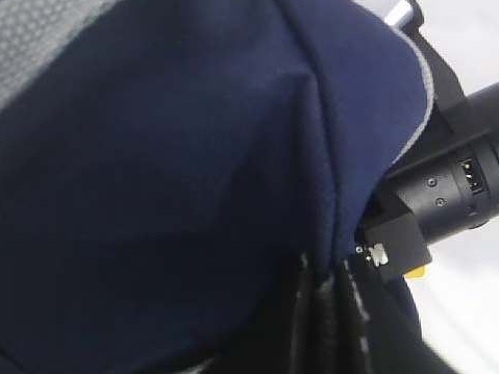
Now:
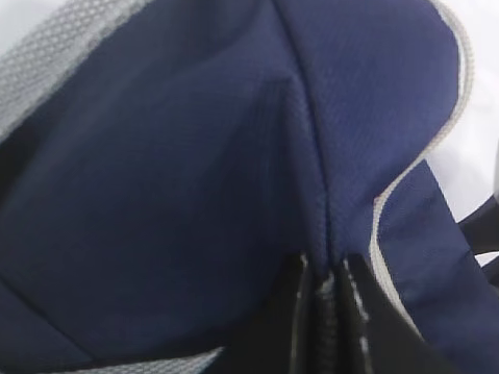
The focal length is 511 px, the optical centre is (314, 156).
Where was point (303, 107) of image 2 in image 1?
moved
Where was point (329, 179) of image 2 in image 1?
moved
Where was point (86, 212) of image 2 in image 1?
out of view
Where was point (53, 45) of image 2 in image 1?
moved
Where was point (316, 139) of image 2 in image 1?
moved
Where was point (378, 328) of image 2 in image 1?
on the gripper
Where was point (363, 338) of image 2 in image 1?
on the gripper
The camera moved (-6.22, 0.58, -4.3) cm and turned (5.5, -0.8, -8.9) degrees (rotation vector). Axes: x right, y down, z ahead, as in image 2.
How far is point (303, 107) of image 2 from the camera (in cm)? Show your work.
Same point in image 1: it moved, so can't triangulate
Estimated depth ~ 10.5 cm
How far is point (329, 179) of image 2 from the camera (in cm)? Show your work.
Same point in image 1: it moved, so can't triangulate
Estimated depth ~ 10.5 cm
